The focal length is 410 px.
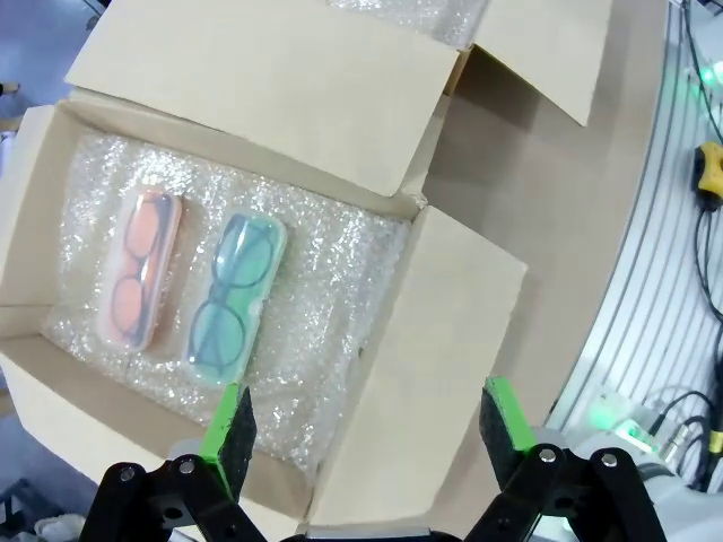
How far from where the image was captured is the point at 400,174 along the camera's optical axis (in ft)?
0.918

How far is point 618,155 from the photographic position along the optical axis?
36.4 centimetres

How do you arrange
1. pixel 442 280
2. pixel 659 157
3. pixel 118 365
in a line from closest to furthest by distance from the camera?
pixel 442 280, pixel 118 365, pixel 659 157

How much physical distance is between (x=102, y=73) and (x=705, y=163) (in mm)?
802

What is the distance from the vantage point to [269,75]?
0.938 feet

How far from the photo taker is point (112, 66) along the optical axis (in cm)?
28.4

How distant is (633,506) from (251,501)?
27.5 cm

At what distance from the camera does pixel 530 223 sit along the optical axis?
0.365m

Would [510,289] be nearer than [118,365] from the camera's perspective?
Yes

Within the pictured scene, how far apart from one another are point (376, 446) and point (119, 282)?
0.991 ft

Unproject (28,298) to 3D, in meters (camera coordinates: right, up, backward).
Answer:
(-0.356, -0.023, -0.337)

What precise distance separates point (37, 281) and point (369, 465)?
0.385 meters

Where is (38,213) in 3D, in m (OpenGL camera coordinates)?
(-0.324, 0.064, -0.319)

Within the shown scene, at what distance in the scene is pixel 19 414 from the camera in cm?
33.6

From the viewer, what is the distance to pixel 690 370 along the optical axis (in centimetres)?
49.1

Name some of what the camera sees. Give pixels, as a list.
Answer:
- pink glasses case (141,269)
- mint green glasses case (232,298)

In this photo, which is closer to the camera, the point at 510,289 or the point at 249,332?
the point at 510,289

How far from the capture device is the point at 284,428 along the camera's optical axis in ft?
1.201
